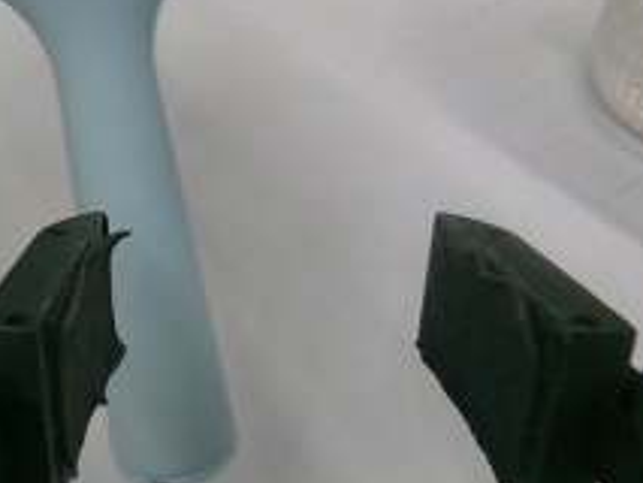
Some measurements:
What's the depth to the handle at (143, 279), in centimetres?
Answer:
Around 13 cm.
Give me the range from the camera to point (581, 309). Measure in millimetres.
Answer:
Around 83 mm.
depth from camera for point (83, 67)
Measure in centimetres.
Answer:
Around 12 cm.
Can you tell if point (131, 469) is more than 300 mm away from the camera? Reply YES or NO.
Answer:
NO.
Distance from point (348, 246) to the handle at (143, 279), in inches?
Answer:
Around 5 in.
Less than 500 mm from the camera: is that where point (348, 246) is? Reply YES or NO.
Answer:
YES.
